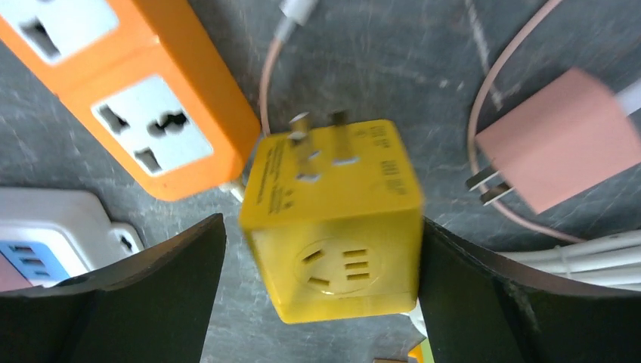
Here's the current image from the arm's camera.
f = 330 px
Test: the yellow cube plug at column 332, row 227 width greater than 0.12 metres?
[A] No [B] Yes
A
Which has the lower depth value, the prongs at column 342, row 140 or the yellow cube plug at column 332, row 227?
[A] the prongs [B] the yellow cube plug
B
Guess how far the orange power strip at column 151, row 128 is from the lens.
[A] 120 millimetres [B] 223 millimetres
A
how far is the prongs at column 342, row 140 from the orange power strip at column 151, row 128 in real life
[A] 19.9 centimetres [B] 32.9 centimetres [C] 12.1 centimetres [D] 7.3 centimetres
D
